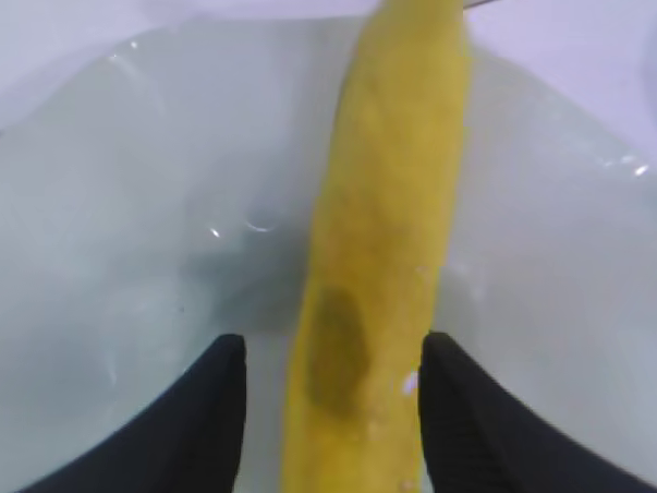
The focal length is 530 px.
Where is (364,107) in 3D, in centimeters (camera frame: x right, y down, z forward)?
(0.9, -3.3, 12.6)

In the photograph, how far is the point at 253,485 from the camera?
0.537 ft

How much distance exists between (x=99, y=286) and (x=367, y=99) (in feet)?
0.298

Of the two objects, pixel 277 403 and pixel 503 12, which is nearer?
pixel 277 403

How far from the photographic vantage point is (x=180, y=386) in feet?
0.304

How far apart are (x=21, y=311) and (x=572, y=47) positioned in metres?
0.210

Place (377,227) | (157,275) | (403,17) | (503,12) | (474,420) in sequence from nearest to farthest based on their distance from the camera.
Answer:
(474,420), (403,17), (377,227), (157,275), (503,12)

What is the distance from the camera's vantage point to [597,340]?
161mm

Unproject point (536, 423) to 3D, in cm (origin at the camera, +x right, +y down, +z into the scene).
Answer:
(3.2, 2.7, 8.4)

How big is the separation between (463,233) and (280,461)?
89mm

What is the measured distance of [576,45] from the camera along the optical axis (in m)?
0.210

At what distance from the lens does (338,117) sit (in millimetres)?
135

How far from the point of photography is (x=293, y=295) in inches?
6.75

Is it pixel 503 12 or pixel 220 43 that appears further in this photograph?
pixel 503 12

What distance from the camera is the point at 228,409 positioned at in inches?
3.91

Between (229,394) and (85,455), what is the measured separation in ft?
0.099

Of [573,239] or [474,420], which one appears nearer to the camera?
[474,420]

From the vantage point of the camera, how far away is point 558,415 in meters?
0.170

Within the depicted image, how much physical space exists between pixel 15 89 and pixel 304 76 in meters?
0.101

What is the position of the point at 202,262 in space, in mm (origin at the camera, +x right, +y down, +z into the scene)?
(-40, 5, 169)

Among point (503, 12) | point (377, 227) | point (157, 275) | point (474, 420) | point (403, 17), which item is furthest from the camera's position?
point (503, 12)

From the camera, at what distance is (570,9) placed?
0.212 metres

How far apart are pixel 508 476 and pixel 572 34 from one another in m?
0.193
